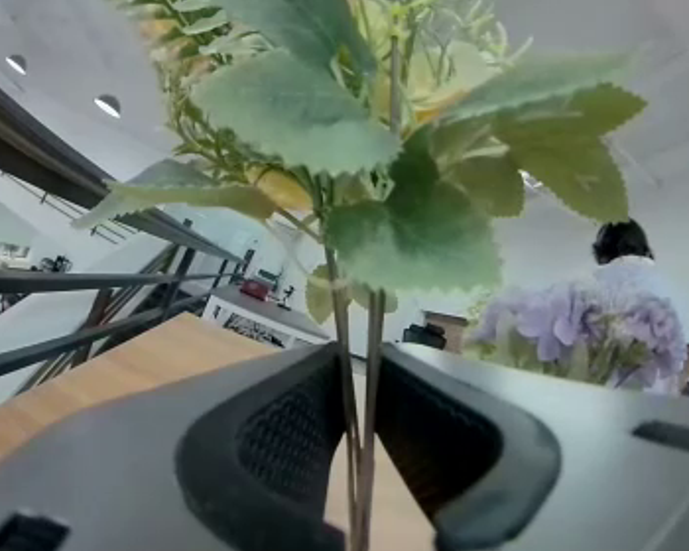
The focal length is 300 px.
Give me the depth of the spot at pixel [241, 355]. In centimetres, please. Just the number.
78.7
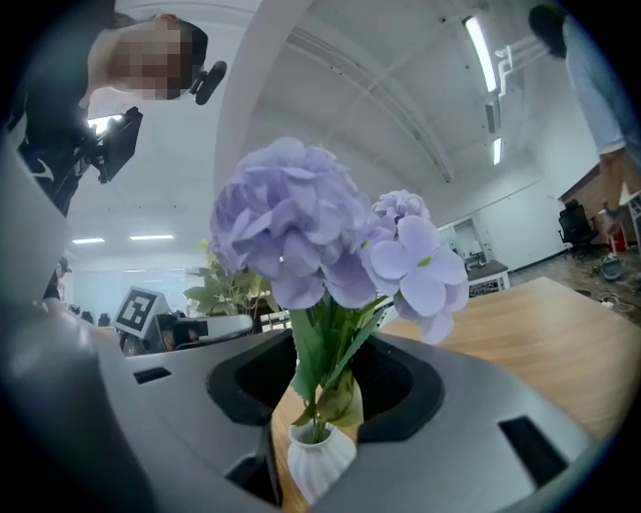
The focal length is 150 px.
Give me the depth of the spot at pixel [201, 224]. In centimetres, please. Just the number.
274.6
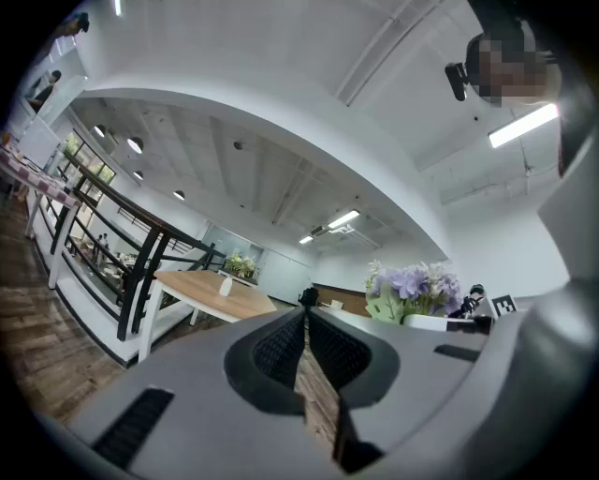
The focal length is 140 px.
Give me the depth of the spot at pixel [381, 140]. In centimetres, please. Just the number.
149.7
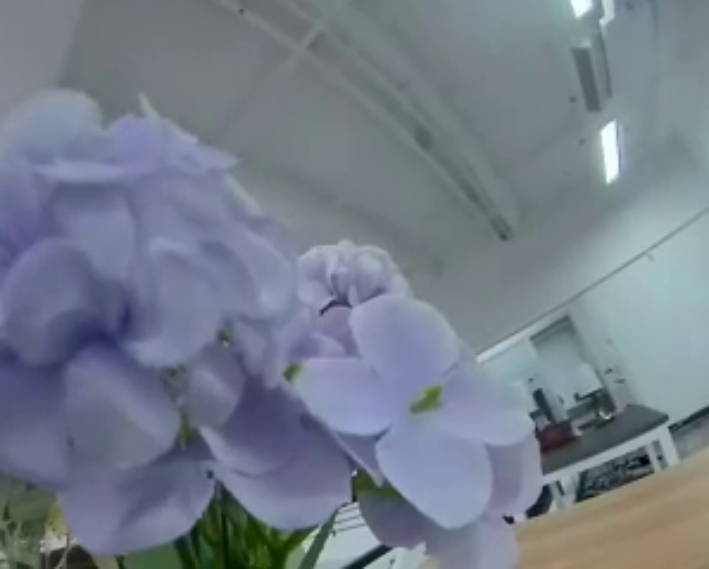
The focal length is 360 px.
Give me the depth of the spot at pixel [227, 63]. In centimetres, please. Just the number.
203.3
